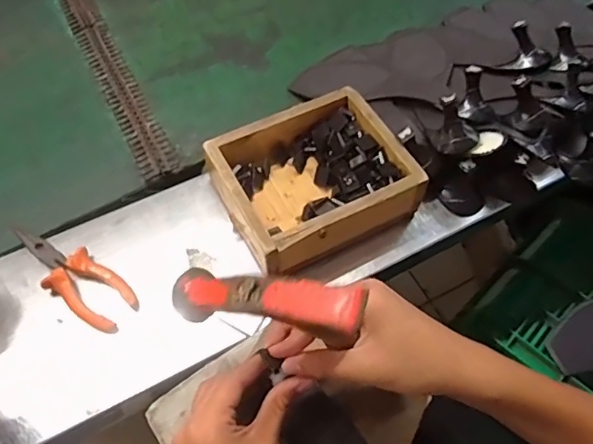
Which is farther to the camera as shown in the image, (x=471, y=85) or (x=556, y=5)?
(x=556, y=5)

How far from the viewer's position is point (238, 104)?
66.4 cm

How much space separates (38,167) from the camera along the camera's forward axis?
63.2cm

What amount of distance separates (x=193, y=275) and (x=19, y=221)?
332 mm

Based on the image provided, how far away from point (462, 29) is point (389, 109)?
210 mm

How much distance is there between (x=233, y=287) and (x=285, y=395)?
11.3 centimetres

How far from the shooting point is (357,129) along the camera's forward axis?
0.564 metres

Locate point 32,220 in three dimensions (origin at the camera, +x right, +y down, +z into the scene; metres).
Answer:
(-0.296, -0.002, 0.586)

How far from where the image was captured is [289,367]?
14.76 inches

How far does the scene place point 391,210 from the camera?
0.506m

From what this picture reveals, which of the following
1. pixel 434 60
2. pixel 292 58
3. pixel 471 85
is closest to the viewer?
pixel 471 85

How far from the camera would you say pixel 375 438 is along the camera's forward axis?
0.415 meters

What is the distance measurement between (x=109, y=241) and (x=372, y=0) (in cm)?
52.4

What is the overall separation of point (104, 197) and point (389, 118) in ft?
1.108

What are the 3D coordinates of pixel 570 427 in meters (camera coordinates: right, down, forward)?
(0.185, 0.139, 0.351)

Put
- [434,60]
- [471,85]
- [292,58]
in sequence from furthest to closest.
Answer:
1. [292,58]
2. [434,60]
3. [471,85]

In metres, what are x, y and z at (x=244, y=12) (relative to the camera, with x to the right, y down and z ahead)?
(-0.075, -0.308, 0.767)

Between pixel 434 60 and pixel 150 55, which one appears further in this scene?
pixel 150 55

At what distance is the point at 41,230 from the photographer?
0.581m

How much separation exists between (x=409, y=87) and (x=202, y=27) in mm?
318

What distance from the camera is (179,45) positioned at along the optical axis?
72.6 centimetres

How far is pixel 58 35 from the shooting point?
741 mm

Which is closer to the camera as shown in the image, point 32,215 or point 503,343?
point 32,215
